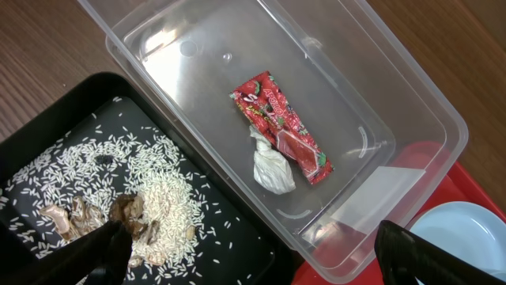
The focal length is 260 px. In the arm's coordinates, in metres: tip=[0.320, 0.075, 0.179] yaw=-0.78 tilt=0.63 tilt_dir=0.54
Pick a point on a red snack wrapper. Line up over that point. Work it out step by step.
Red snack wrapper: pixel (258, 97)
Where the gripper would land: (221, 199)
Gap right in the picture ~ 0.036 m
Gap up in the picture ~ 0.110 m
Picture right, in the arm's axes = (cos(yaw), sin(yaw)) = (cos(-0.78), sin(-0.78)) = (0.711, -0.703)
Picture up, in the arm's axes = (-sin(yaw), cos(yaw)) = (0.703, 0.711)
Move = gap right * picture right + gap up * picture up = 0.036 * (0.711, -0.703) + 0.110 * (0.703, 0.711) = (0.103, 0.053) m
Goal = tip + move = (0.320, 0.075) + (0.103, 0.053) = (0.423, 0.128) m
Length of the move = sqrt(0.103**2 + 0.053**2) = 0.116 m
Lined up to begin with (within 0.02 m)? 0.116 >= 0.02, so no
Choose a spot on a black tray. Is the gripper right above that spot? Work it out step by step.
Black tray: pixel (257, 257)
Where the gripper would land: (221, 199)
Gap right in the picture ~ 0.040 m
Gap up in the picture ~ -0.062 m
Picture right, in the arm's axes = (cos(yaw), sin(yaw)) = (cos(-0.78), sin(-0.78)) = (0.711, -0.703)
Picture up, in the arm's axes = (-sin(yaw), cos(yaw)) = (0.703, 0.711)
Move = gap right * picture right + gap up * picture up = 0.040 * (0.711, -0.703) + (-0.062) * (0.703, 0.711) = (-0.015, -0.072) m
Goal = tip + move = (0.320, 0.075) + (-0.015, -0.072) = (0.305, 0.003) m
Length of the move = sqrt((-0.015)**2 + (-0.072)**2) = 0.074 m
Lined up (within 0.02 m)? 0.074 >= 0.02, so no
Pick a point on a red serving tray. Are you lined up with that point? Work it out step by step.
Red serving tray: pixel (459, 188)
Where the gripper would land: (221, 199)
Gap right in the picture ~ 0.307 m
Gap up in the picture ~ 0.012 m
Picture right, in the arm's axes = (cos(yaw), sin(yaw)) = (cos(-0.78), sin(-0.78)) = (0.711, -0.703)
Picture up, in the arm's axes = (-sin(yaw), cos(yaw)) = (0.703, 0.711)
Move = gap right * picture right + gap up * picture up = 0.307 * (0.711, -0.703) + 0.012 * (0.703, 0.711) = (0.227, -0.207) m
Goal = tip + move = (0.320, 0.075) + (0.227, -0.207) = (0.547, -0.132) m
Length of the move = sqrt(0.227**2 + (-0.207)**2) = 0.307 m
Lined up (within 0.02 m)? 0.307 >= 0.02, so no
